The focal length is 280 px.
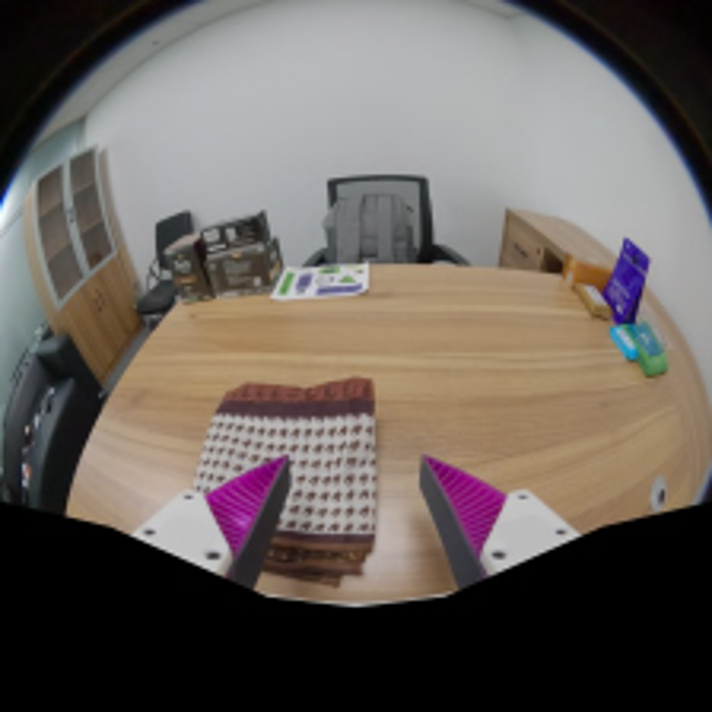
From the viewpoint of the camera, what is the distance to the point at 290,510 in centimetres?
21.4

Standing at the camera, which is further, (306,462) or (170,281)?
(170,281)

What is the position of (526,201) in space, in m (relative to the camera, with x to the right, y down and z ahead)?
(1.077, -0.973, 1.312)

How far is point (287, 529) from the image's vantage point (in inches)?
7.67

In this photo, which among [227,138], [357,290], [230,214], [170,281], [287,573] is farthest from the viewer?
[170,281]

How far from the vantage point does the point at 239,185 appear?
1360 millimetres

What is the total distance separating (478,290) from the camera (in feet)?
1.67

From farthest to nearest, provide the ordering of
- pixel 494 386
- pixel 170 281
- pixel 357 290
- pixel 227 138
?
pixel 170 281
pixel 227 138
pixel 357 290
pixel 494 386

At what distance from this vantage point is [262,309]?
0.51 metres

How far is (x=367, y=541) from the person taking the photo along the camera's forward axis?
0.612 ft

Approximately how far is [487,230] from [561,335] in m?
1.40

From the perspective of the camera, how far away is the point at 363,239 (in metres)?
0.92

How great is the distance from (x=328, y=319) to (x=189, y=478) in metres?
0.33

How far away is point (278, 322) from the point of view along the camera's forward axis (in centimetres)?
47.1

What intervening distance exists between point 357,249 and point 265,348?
2.063 feet

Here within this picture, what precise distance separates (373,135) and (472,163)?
0.59 metres

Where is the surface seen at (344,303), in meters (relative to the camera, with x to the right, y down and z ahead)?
(-0.021, -0.093, 0.496)

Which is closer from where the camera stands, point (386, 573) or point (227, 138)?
point (386, 573)

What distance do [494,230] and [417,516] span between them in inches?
69.58

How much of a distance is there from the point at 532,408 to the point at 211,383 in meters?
0.45

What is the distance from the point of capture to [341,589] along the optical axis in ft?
0.58

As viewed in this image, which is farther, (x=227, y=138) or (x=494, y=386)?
(x=227, y=138)

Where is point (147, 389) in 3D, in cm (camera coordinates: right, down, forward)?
(-35.6, 5.9, 37.2)
